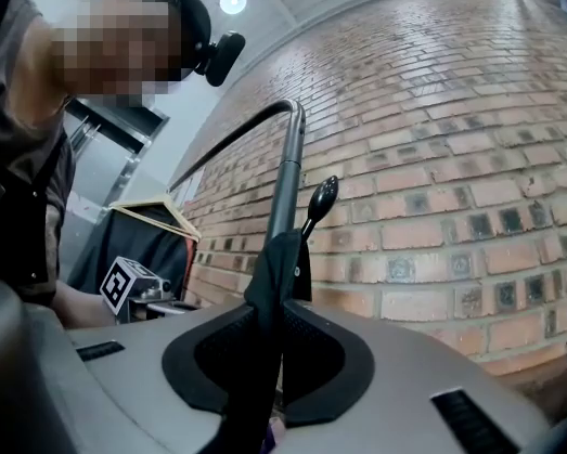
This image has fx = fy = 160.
**Find the distance between the spot at pixel (321,195) and the camera.**
It's about 13.3 cm away.

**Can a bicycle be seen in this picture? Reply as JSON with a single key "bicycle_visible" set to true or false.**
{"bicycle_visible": false}

**Is the dark garment at pixel (139,246) or the spot at pixel (222,96) the nearer one?**
Going with the dark garment at pixel (139,246).

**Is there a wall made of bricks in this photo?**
Yes, a brick wall is in view.

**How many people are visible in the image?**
One person

**Which is further into the scene, the spot at pixel (324,95) or the spot at pixel (200,100)?**
Looks like the spot at pixel (200,100).

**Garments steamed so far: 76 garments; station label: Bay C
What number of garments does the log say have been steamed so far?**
76 garments

**For the black strap at pixel (270,295) and the spot at pixel (383,177), whose distance to the camera is larger?**
It's the spot at pixel (383,177).

